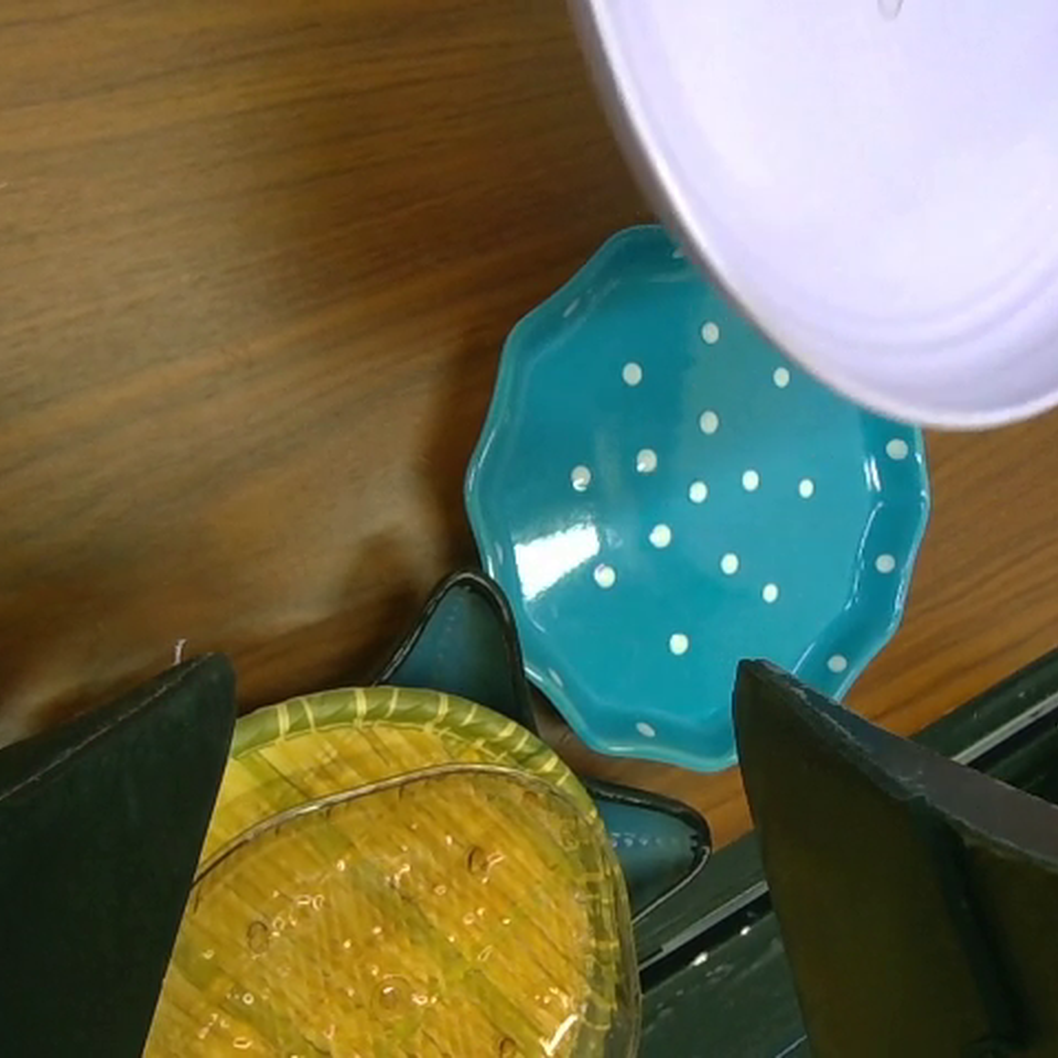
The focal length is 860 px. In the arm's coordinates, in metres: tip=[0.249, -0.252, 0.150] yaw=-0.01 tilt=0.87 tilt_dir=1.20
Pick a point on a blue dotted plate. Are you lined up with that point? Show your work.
Blue dotted plate: at (684, 508)
Spot straight below the gripper: (330, 592)
Gap right in the picture ≈ 0.128 m
Gap up in the picture ≈ 0.027 m
Picture right, in the arm's axes = (cos(yaw), sin(yaw)) = (cos(-0.01), sin(-0.01)) = (1.000, -0.010)
Picture up, in the arm's axes = (-sin(yaw), cos(yaw)) = (0.010, 1.000)
Move = gap right × picture right + gap up × picture up = 0.128 × (1.000, -0.010) + 0.027 × (0.010, 1.000) = (0.128, 0.026) m
Goal = tip + move = (0.249, -0.252) + (0.128, 0.026) = (0.377, -0.226) m
Length of the move = √(0.128² + 0.026²) = 0.131 m
Lined up (within 0.02 m)? 0.131 ≥ 0.02, so no
